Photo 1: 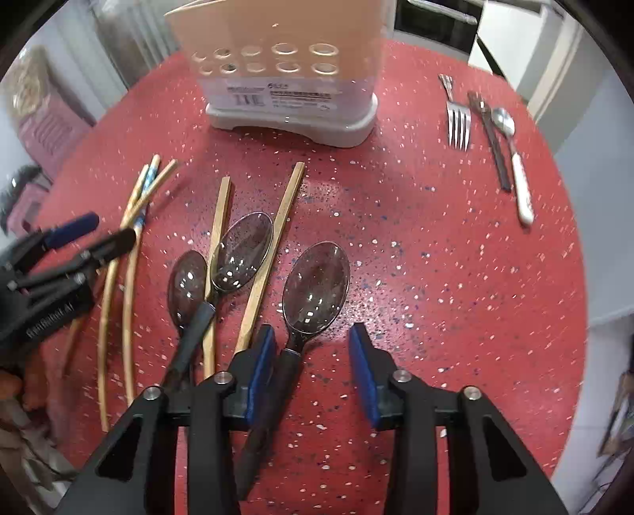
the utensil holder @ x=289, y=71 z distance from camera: 116 millimetres.
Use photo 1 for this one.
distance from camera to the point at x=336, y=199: 154 millimetres.
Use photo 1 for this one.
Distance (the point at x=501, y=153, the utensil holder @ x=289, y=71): 203 millimetres.
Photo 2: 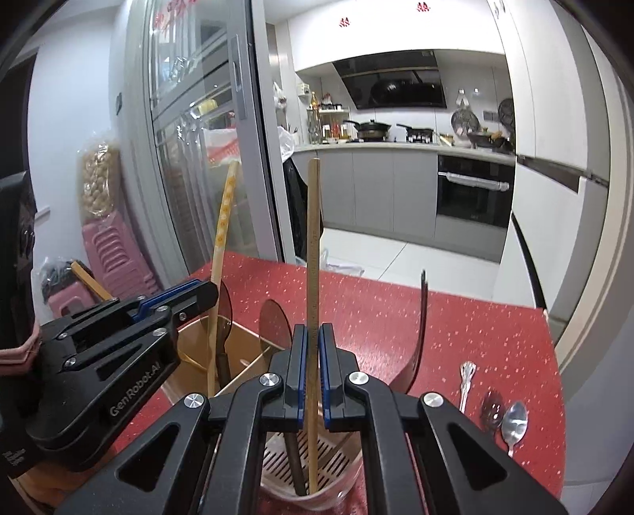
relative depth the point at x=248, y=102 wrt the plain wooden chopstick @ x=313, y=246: 265 millimetres.
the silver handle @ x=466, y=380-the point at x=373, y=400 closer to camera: The point at x=373, y=400.
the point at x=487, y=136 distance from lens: 1126 millimetres.
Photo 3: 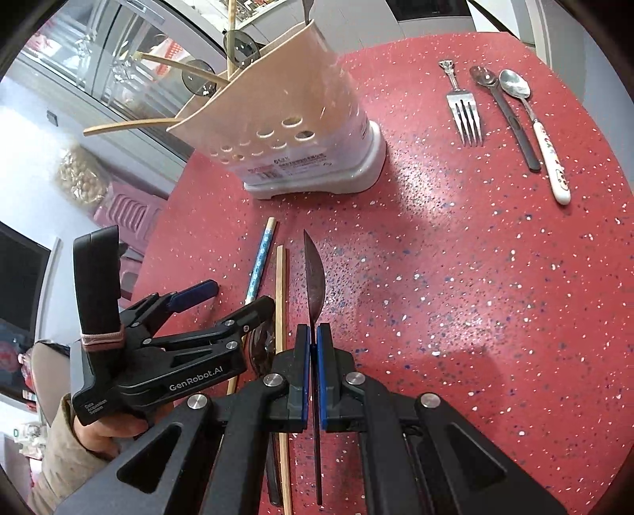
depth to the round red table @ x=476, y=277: 121 millimetres.
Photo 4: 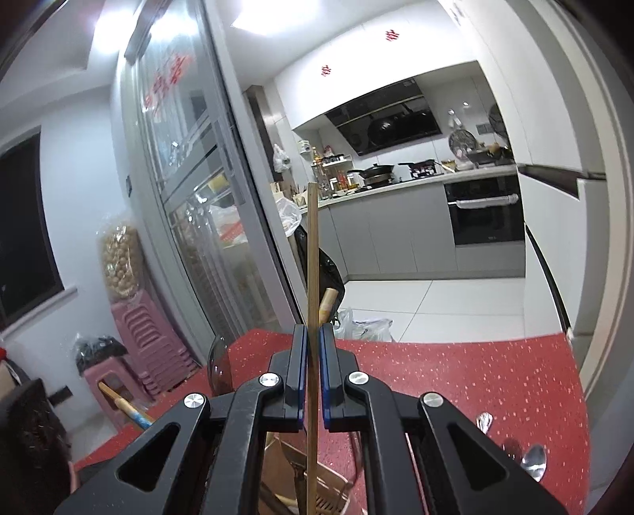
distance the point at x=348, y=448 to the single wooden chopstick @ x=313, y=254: 262 millimetres.
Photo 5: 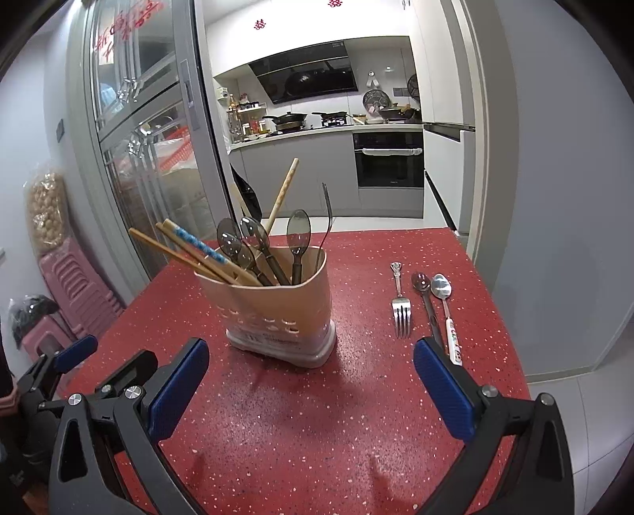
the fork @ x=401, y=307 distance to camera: 323 millimetres.
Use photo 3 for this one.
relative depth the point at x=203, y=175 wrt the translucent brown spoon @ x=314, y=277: 272 millimetres.
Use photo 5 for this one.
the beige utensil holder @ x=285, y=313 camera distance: 244 millimetres.
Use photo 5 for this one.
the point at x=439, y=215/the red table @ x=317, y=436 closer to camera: The red table @ x=317, y=436.
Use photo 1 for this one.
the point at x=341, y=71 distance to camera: 109 millimetres.
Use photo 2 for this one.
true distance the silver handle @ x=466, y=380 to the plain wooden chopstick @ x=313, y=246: 247 millimetres.
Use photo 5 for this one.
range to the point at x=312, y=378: 275 millimetres.
